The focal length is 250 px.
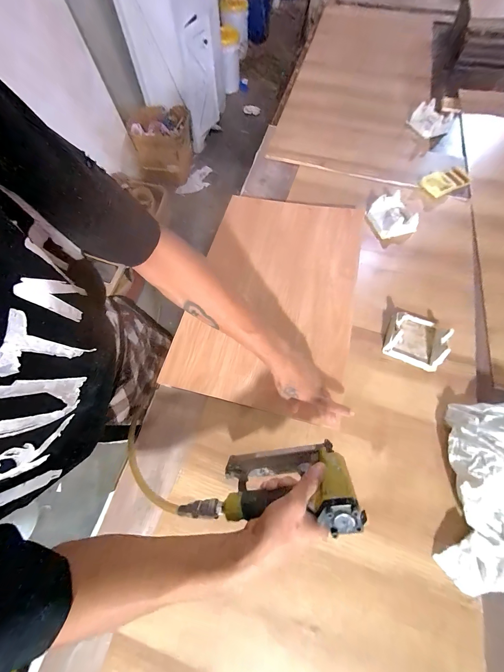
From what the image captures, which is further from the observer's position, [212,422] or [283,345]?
[212,422]

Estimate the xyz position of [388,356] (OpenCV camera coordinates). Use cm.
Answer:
(30.6, 4.6, 56.2)

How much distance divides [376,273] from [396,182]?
36.6 centimetres

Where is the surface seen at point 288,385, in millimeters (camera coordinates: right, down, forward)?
(62, 84, 425)

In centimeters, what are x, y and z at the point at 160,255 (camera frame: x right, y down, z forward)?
(-11.8, -10.2, 32.2)

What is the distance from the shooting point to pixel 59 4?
1146 mm

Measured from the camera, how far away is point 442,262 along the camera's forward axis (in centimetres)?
64.7

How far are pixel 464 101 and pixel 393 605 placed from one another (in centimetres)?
144.2

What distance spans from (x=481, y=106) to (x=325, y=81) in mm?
559

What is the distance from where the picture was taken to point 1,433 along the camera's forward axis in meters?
0.20

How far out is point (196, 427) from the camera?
0.51 metres

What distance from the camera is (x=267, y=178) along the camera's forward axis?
821 mm

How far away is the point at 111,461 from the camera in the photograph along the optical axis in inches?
53.10

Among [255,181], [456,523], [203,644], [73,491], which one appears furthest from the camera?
[73,491]

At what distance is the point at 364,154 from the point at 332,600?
3.766ft

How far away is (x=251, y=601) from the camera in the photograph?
398mm

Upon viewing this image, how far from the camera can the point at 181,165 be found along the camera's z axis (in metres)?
1.86

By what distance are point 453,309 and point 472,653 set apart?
595mm

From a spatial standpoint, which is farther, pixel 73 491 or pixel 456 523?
pixel 73 491

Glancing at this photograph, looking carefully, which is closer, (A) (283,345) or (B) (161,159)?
(A) (283,345)

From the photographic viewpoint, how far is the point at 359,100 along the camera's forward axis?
0.93 meters

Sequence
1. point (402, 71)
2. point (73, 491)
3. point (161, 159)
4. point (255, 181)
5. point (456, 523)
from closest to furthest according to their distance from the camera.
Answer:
point (456, 523) → point (255, 181) → point (402, 71) → point (73, 491) → point (161, 159)

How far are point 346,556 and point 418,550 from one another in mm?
121
